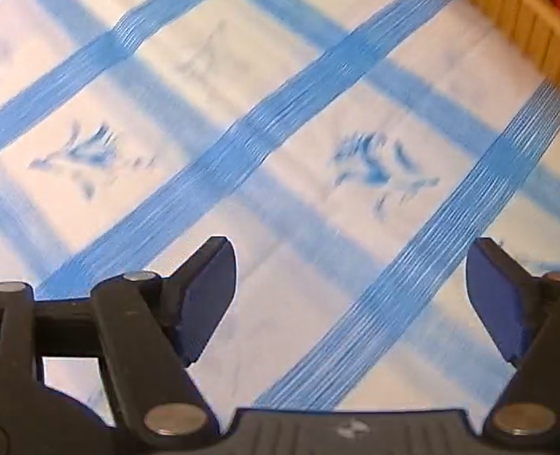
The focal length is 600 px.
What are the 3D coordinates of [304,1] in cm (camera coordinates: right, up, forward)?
(1.5, 15.2, 38.1)

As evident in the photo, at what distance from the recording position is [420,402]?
0.897ft

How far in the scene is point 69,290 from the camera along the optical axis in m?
0.295

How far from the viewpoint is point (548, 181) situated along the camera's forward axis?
32.2cm

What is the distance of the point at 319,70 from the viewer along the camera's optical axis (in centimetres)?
35.4

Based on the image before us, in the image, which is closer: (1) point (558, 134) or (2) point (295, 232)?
(2) point (295, 232)

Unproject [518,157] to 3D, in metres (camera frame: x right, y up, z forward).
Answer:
(0.140, 0.038, 0.329)

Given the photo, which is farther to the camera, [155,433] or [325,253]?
[325,253]

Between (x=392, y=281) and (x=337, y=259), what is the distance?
3.1 centimetres

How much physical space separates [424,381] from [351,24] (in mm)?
232

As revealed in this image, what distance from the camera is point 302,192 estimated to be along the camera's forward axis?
0.320m

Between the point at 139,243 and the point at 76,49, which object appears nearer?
the point at 139,243

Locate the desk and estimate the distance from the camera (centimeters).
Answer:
(65, 46), 36.2 centimeters

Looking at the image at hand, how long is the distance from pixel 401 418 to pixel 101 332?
0.152 ft

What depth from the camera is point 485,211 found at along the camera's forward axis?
1.029ft

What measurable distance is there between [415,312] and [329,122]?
0.120 metres

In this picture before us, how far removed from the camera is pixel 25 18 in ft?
1.219

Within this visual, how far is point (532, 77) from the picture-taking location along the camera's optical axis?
1.171ft
